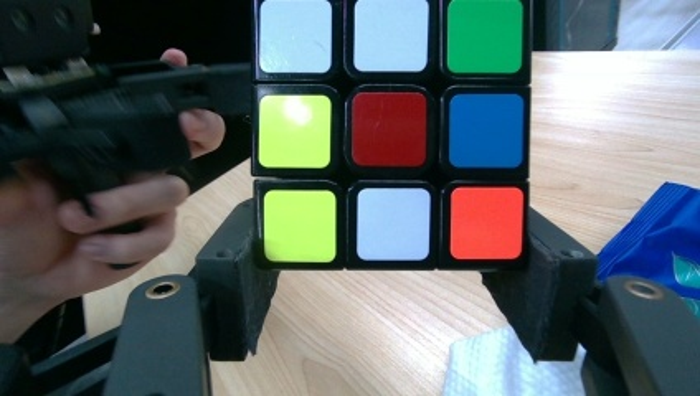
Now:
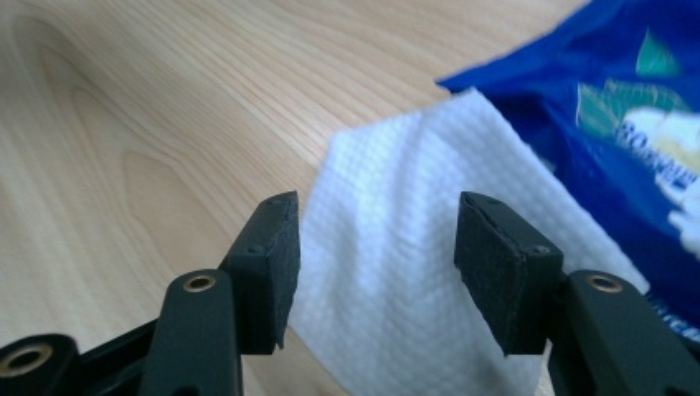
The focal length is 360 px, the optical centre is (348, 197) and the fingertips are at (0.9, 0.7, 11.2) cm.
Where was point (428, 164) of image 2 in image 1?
[528, 371]
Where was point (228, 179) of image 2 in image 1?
[379, 379]
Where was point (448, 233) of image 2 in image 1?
out of view
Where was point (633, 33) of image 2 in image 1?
[663, 255]
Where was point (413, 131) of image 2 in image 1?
[511, 341]
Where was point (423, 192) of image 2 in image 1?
[529, 392]
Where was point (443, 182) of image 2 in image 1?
[543, 384]
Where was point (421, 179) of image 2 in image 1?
[526, 383]
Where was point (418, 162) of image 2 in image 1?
[521, 369]
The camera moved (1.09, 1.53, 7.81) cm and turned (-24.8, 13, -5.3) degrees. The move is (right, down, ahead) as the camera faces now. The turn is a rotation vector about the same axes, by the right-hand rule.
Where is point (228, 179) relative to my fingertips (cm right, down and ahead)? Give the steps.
Same point in image 1: (379, 379)
Lens distortion: small
With the camera's turn undone = (379, 379) rotated by (24.8, -13, 5.3) degrees = (288, 208)
Shift in x = 288 - 228 = 60 px
Pixels from centre = 288 - 348 = -60 px
Depth = (focal length * move right - pixels from centre * move ahead) / shift = (360 * 1.09 - (-60) * 7.81) / 60 = (392.4 - (-468.6)) / 60 = 861 / 60 = 14.3 cm
Right of the camera = (x - centre x) * depth / focal length = (228 - 348) * 14.3 / 360 = -4.8 cm
Down from the camera = (y - centre y) * depth / focal length = (179 - 197) * 14.3 / 360 = -0.7 cm
Offset = (right, down, depth) - fingertips = (-4.8, -0.7, 14.3) - (0.9, 0.7, 11.2) = (-5.7, -1.4, 3.1) cm
If I closed now, would that point be between the fingertips? no
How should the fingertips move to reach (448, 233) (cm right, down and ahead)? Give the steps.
Same point in image 1: out of view, so can't triangulate
Estimated depth: about 10.2 cm
Right of the camera = (x - centre x) * depth / focal length = (448 - 348) * 10.2 / 360 = 2.8 cm
Down from the camera = (y - centre y) * depth / focal length = (233 - 197) * 10.2 / 360 = 1.0 cm
Offset = (right, down, depth) - fingertips = (2.8, 1.0, 10.2) - (0.9, 0.7, 11.2) = (1.9, 0.3, -1.0) cm
If I closed now, would that point be between the fingertips? yes
